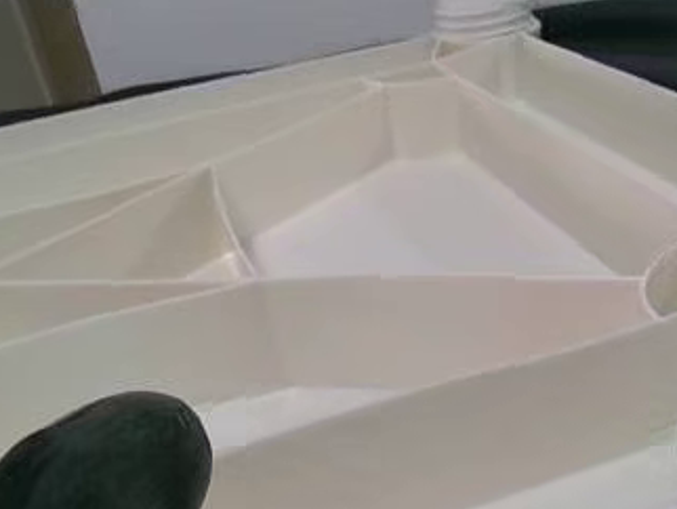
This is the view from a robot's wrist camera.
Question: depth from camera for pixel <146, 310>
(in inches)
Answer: 8 inches

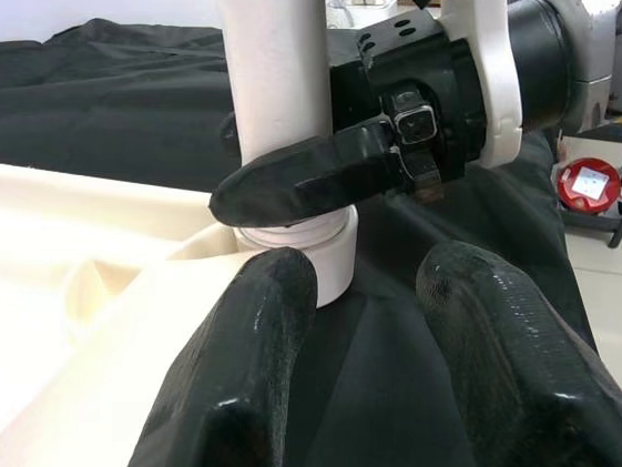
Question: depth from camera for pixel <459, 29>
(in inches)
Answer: 5 inches

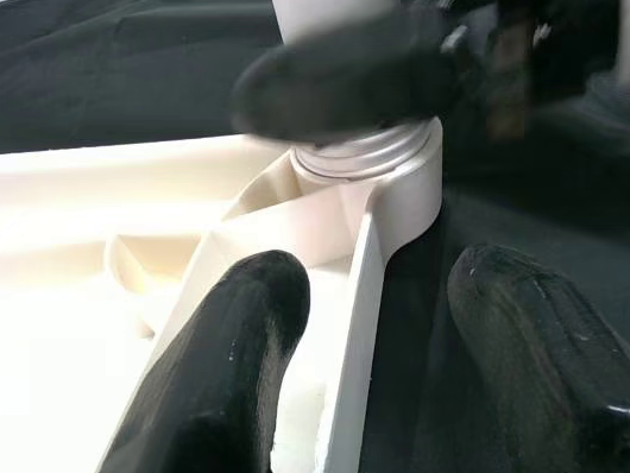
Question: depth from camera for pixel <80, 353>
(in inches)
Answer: 8 inches

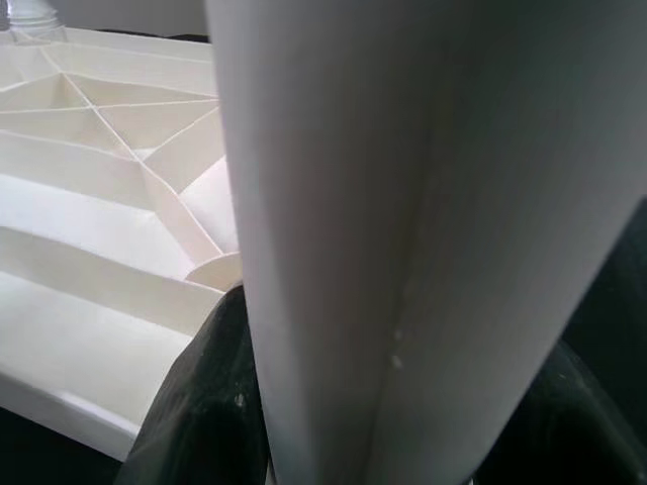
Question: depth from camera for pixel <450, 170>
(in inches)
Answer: 2 inches

